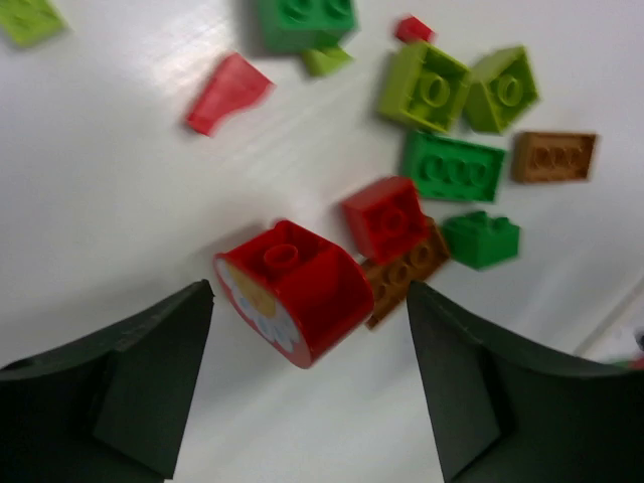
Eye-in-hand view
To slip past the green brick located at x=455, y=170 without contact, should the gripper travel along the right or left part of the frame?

Left

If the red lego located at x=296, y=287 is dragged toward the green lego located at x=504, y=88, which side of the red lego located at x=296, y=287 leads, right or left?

Right

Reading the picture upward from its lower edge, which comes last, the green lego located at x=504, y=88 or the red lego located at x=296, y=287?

The green lego

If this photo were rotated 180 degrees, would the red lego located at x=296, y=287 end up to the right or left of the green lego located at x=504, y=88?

Right

